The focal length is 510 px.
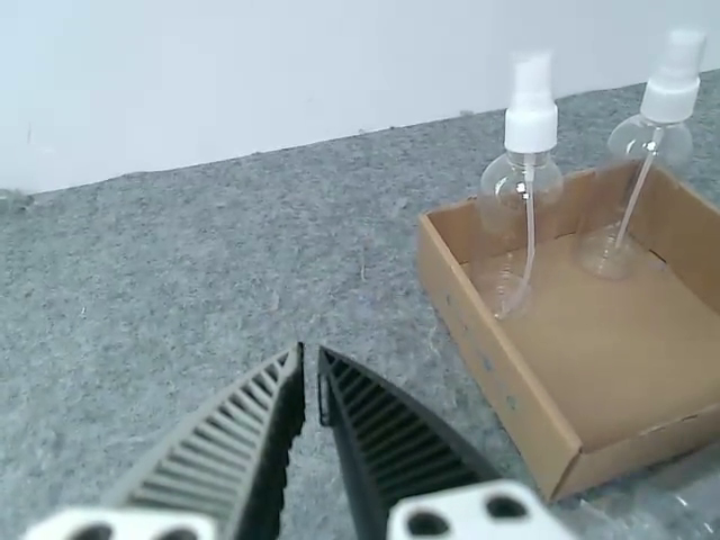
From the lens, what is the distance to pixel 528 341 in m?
0.258

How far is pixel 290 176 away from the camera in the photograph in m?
0.342

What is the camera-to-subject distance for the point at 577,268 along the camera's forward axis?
287 mm

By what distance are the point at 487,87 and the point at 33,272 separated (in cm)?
34.0

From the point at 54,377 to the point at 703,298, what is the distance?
1.084ft

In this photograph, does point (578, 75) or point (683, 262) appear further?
point (578, 75)

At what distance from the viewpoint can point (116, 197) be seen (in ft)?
1.093

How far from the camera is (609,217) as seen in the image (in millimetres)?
279

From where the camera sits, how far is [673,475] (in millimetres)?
210

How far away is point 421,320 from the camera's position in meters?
0.275

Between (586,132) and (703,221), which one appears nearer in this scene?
(703,221)

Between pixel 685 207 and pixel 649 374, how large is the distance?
0.293ft

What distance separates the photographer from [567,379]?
9.72 inches

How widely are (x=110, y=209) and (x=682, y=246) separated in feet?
1.093

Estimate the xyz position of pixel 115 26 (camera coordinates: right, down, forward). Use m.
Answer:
(-0.155, -0.158, 0.339)

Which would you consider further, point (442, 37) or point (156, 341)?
point (442, 37)

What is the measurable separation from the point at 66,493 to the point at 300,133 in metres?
0.274

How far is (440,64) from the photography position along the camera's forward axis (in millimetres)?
386

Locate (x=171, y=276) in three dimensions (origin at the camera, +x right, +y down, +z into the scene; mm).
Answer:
(-102, 6, 294)

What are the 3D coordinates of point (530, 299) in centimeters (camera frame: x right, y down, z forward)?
(9.6, 1.8, 27.3)

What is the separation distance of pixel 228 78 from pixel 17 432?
25.4cm
